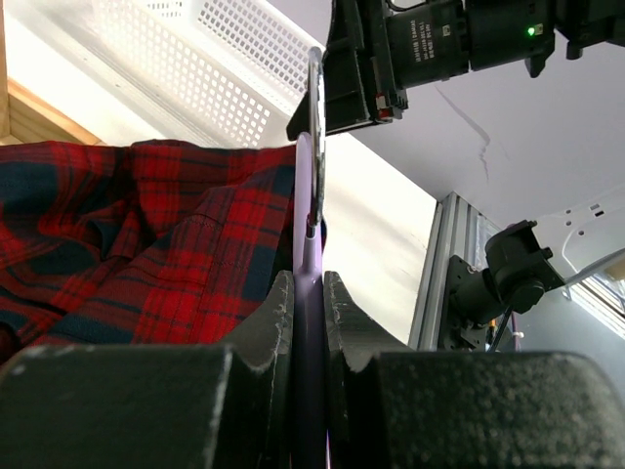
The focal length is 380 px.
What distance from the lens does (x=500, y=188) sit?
743 millimetres

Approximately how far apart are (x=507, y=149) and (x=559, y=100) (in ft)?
0.358

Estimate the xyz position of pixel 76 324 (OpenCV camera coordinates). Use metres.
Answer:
(-0.130, 0.047, 0.205)

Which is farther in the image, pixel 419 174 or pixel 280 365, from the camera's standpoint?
pixel 419 174

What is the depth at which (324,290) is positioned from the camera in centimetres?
12.3

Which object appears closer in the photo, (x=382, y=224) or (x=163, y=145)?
(x=163, y=145)

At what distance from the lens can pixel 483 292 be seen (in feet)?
1.652

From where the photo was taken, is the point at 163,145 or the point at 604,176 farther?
the point at 604,176

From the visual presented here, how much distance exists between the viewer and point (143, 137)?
0.440 m

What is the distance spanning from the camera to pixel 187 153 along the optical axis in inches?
13.17

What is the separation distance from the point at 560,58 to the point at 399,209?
0.339m

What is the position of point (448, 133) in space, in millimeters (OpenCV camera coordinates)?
(252, -197, 719)

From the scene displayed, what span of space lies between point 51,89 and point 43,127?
4.25 inches

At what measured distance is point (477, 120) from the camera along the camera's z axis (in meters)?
0.688

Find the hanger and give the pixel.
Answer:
[303,186]

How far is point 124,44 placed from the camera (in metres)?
0.495

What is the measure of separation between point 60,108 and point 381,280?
424 millimetres

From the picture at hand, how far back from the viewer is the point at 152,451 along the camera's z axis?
2.9cm
